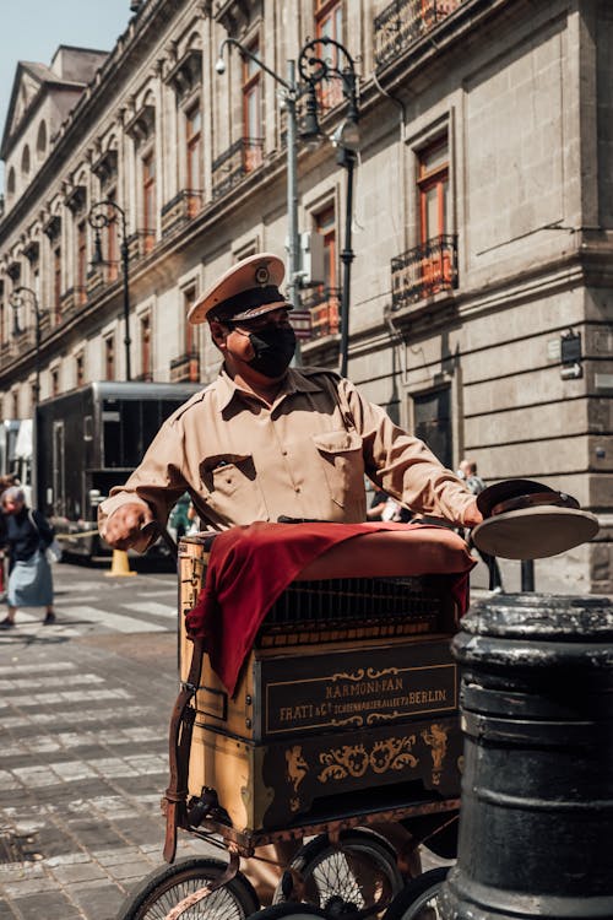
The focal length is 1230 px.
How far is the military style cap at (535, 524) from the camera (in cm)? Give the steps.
Edges: (477, 507), (599, 525)
Real size ≈ 28.9 cm
Apparent size = √((599 - 477)² + (525 - 507)²) = 123 px
Distance from the camera = focal length × real size / apparent size = 1230 × 28.9 / 123 = 289.0 cm
